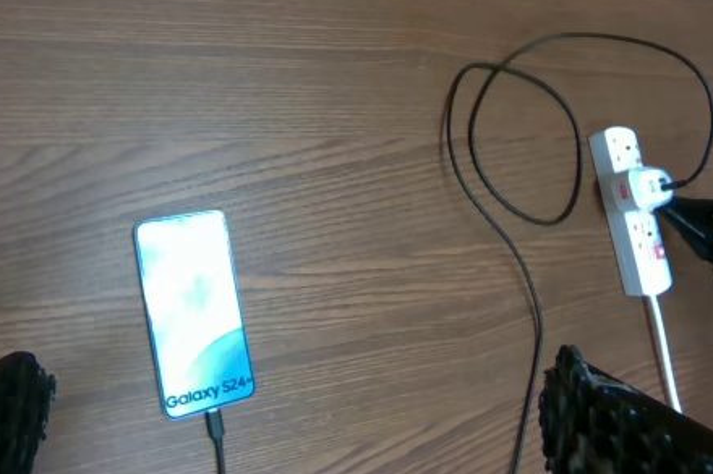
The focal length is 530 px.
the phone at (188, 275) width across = 75 millimeters
